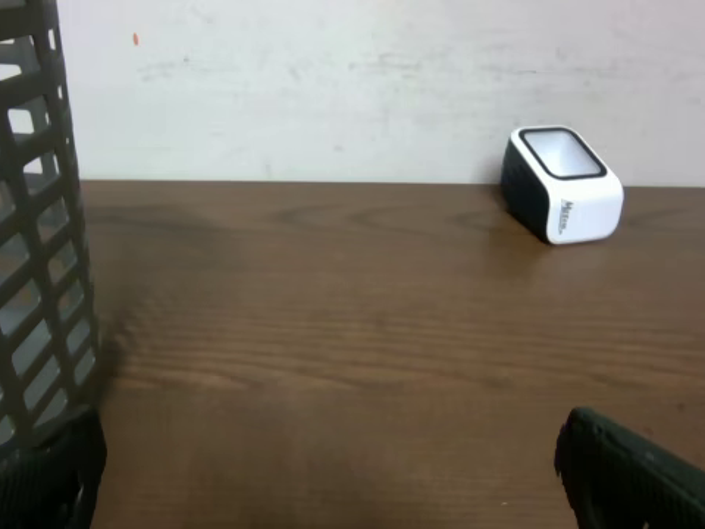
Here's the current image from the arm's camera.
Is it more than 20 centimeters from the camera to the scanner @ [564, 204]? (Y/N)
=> Y.
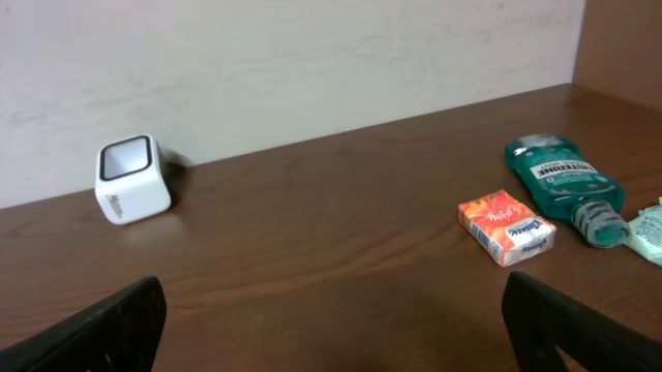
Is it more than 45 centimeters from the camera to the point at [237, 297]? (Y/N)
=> N.
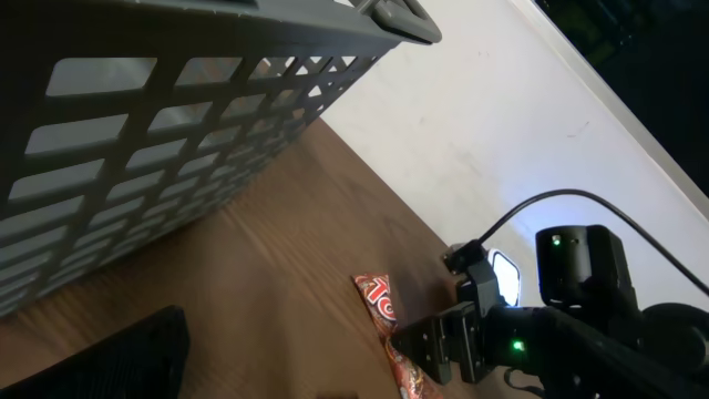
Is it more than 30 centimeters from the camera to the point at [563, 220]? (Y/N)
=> Y.
